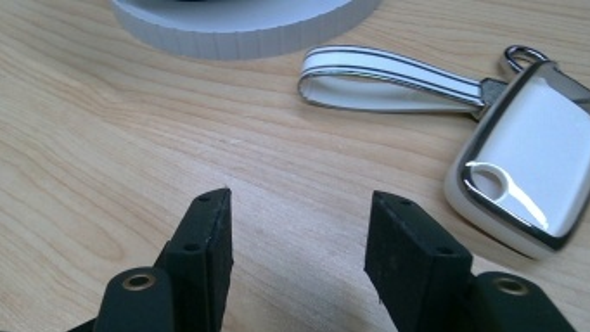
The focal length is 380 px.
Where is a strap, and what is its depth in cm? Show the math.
Pixel: (355, 78)
Endpoints: (301, 73), (480, 88)
Size in the image = sqrt((480 - 301)**2 + (88 - 73)**2) = 180 px
Real size ~ 7.2 cm
Distance = focal length * real size / size in the image = 380 * 7.2 / 180 = 15.2 cm
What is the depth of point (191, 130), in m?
0.16
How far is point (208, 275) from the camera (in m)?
0.07
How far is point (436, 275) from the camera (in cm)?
7.1
